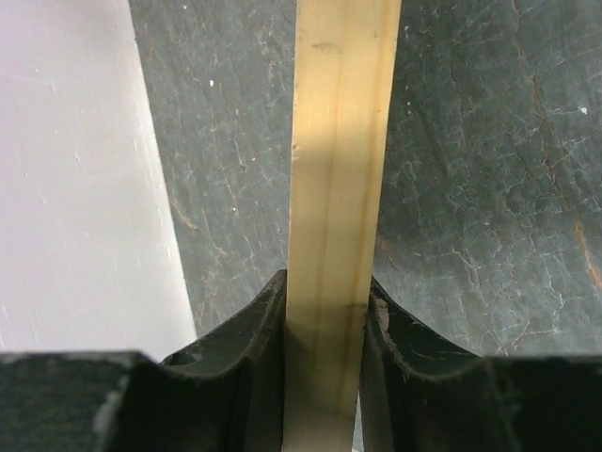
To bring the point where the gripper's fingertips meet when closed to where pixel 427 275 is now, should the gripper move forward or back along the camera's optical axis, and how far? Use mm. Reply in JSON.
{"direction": "forward", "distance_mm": 225}

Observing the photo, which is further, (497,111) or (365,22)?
(497,111)

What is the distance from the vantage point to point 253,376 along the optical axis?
6.9 centimetres

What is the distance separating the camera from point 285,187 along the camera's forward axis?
18.40 inches

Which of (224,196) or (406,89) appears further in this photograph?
(224,196)

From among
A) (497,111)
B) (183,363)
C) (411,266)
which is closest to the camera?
(183,363)

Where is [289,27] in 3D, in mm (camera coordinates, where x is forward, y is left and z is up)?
(411, 11, 200)

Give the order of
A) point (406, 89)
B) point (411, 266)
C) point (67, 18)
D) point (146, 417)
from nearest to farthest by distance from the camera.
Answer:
point (146, 417) < point (406, 89) < point (411, 266) < point (67, 18)

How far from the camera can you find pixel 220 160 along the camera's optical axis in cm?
53.0

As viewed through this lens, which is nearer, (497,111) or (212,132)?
(497,111)

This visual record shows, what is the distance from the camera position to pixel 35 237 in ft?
1.757

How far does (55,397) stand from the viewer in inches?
1.30

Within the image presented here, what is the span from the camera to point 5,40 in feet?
1.673

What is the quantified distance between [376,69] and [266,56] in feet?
1.238

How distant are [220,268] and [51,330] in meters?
0.229

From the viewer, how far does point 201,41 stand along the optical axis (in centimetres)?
50.2

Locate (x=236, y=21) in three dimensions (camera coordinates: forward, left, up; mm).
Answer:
(457, 71, 228)

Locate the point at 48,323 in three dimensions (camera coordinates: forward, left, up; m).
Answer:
(0.548, 0.327, -0.127)

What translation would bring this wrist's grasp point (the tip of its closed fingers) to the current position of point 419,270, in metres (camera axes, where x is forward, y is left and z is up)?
(0.230, -0.104, -0.023)

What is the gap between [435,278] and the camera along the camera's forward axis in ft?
1.208

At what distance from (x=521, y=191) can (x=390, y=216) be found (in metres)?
0.119

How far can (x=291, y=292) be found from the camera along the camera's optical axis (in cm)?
11.2

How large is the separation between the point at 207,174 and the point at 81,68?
0.226 m

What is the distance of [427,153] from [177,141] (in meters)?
0.372

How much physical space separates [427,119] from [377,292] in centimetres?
26.4

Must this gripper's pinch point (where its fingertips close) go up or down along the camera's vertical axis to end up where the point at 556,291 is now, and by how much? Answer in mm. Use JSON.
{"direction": "down", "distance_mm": 32}

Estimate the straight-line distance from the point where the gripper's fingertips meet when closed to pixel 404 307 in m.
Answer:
0.275
